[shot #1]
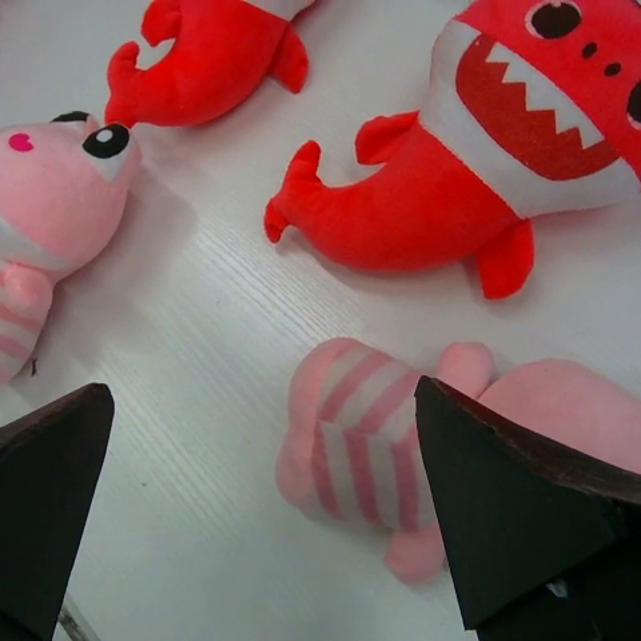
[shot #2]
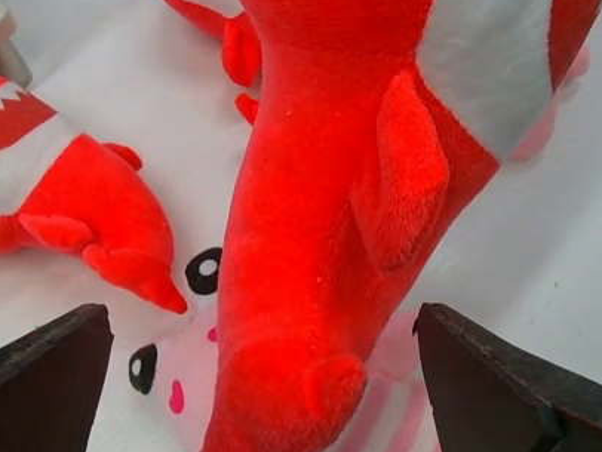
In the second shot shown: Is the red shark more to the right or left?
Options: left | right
right
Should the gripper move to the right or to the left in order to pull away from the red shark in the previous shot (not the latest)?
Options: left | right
left
